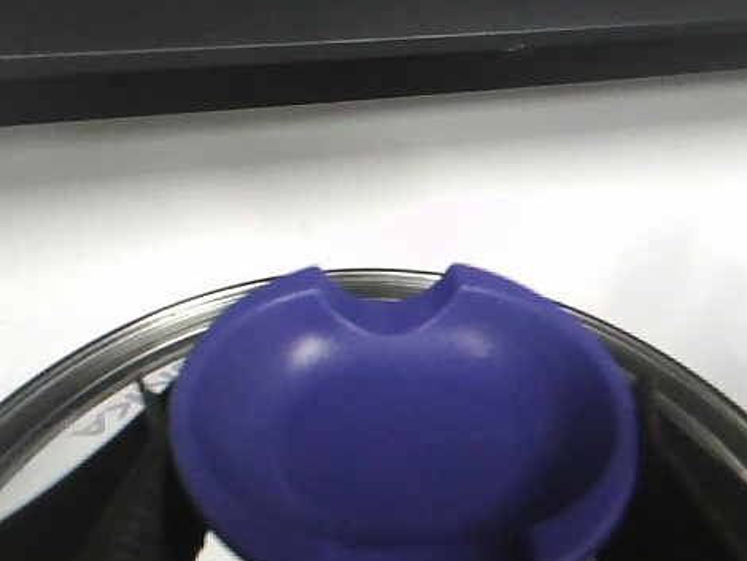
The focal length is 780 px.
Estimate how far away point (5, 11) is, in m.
0.23
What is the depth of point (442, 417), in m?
0.12
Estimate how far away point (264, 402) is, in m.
0.11
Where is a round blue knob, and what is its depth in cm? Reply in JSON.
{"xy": [423, 455], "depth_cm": 11.2}
